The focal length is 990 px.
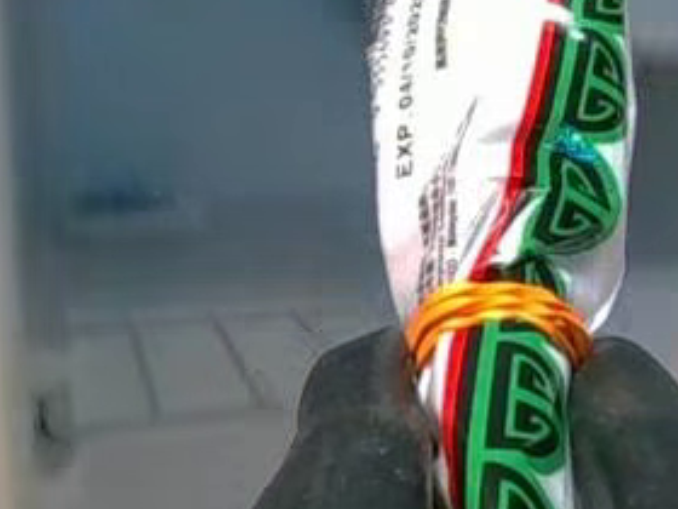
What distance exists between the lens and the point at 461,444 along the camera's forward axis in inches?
2.84

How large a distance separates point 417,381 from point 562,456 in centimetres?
1.4

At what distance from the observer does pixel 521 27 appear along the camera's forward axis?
0.314ft

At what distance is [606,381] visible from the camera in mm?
77

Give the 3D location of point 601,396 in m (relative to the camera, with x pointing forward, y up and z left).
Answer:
(0.076, -0.011, -0.021)

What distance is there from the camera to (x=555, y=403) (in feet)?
0.246

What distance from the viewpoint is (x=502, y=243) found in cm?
8.7

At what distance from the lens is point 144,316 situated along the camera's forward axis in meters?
0.377

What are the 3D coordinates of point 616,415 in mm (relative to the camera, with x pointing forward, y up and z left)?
(73, -12, -21)

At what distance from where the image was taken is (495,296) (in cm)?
8.1

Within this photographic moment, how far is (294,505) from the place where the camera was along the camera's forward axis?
67mm

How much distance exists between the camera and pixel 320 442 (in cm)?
7.2

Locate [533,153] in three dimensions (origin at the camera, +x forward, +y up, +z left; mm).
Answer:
(90, 9, -18)
